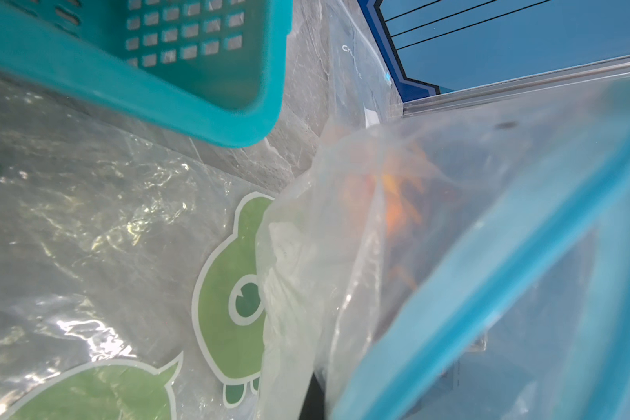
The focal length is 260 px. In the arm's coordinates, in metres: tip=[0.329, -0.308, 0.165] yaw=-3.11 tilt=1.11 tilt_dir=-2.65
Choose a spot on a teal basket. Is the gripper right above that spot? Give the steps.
Teal basket: pixel (184, 64)
Going straight down, the gripper lands at: (125, 309)
Offset right in the picture: about 0.006 m
Offset up in the picture: about 0.128 m
Picture right, in the arm's axes = (cos(yaw), sin(yaw)) = (cos(-3.11), sin(-3.11)) = (-1.000, -0.032)
Picture up, in the arm's axes = (-sin(yaw), cos(yaw)) = (0.032, -1.000)
Move = offset right * picture right + offset up * picture up = 0.006 * (-1.000, -0.032) + 0.128 * (0.032, -1.000) = (-0.002, -0.128) m
New position = tip + move = (0.329, -0.308) + (-0.002, -0.128) = (0.327, -0.436) m
Length of the move = sqrt((-0.002)^2 + (-0.128)^2) = 0.128 m
Lined up (within 0.02 m)? 0.128 >= 0.02, so no
